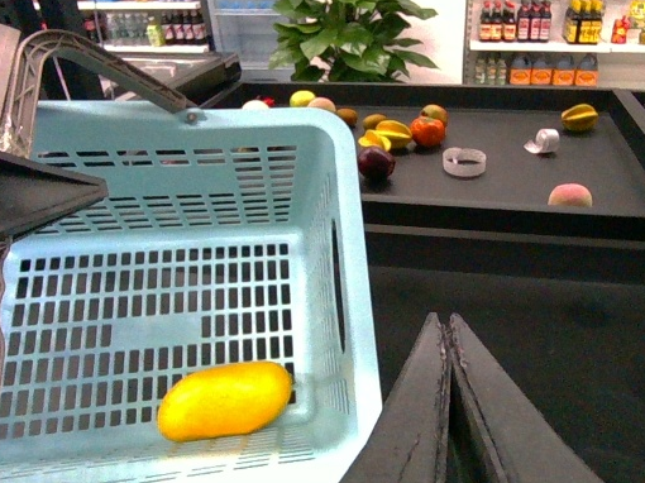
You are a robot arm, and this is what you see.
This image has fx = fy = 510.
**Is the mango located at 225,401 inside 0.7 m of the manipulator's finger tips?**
yes

